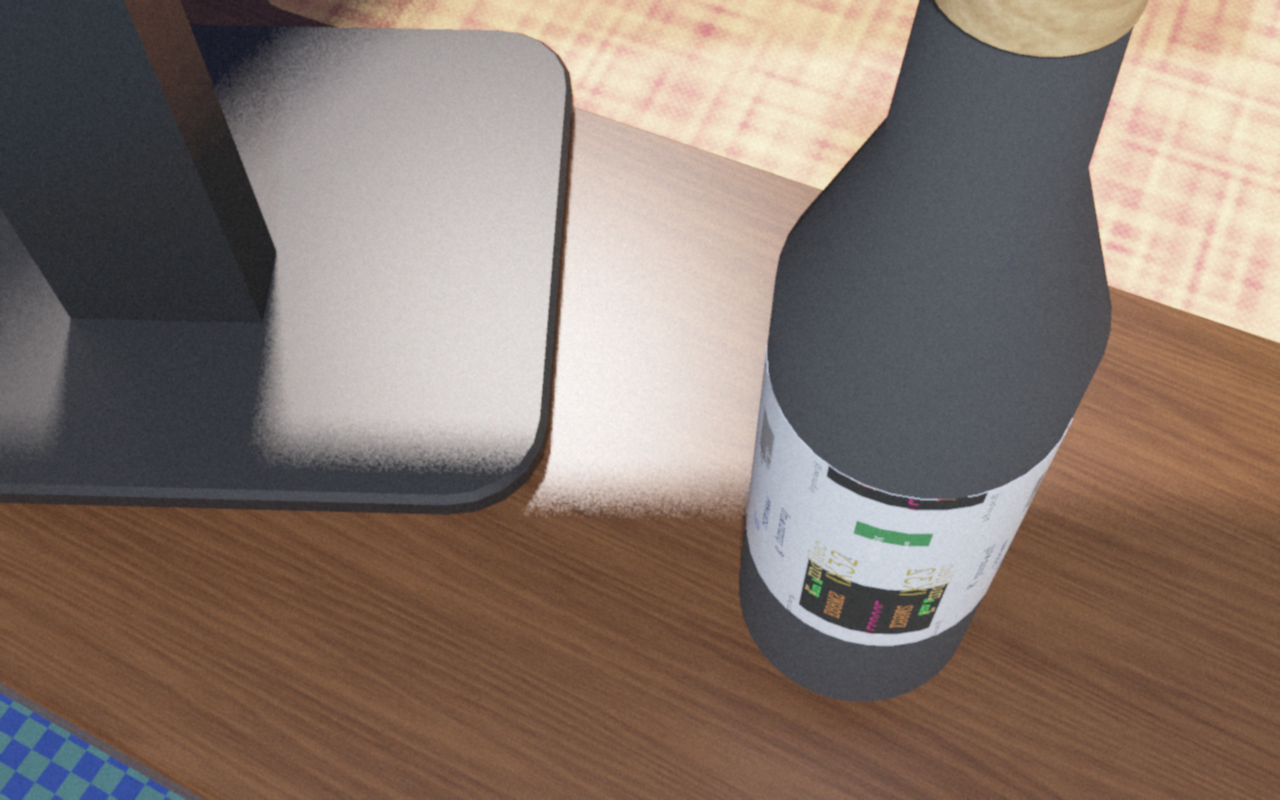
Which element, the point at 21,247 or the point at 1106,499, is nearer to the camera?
the point at 1106,499

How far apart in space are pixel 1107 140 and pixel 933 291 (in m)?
0.256

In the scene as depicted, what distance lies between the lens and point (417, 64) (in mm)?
462

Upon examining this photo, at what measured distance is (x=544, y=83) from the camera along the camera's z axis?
45.7 cm

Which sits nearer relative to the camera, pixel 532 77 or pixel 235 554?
pixel 235 554

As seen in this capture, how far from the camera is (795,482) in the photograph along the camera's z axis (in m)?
0.288

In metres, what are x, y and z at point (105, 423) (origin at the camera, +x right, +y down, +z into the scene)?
(-0.145, 0.006, 0.398)

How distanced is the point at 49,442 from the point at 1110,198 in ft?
1.034

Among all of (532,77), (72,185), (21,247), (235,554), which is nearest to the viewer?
(72,185)

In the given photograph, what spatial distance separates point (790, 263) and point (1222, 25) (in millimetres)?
293

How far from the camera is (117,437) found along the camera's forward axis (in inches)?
15.57

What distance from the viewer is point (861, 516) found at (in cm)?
27.9

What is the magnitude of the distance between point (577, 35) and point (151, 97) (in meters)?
0.181

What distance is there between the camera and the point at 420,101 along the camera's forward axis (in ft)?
1.489

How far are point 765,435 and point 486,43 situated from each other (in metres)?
0.222

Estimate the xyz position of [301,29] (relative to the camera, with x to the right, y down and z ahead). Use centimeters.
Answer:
(-10.9, -11.9, 47.0)

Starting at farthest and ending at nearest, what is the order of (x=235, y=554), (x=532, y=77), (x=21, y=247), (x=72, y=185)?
(x=532, y=77) > (x=21, y=247) > (x=235, y=554) > (x=72, y=185)

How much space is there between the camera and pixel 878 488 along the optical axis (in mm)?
268

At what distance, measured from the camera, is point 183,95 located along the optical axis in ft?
1.128

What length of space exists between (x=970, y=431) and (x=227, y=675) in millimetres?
214

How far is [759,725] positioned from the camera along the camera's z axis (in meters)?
0.364

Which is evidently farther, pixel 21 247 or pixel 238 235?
pixel 21 247

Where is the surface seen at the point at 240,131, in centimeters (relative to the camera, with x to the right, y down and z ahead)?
(-12.3, -8.2, 44.9)
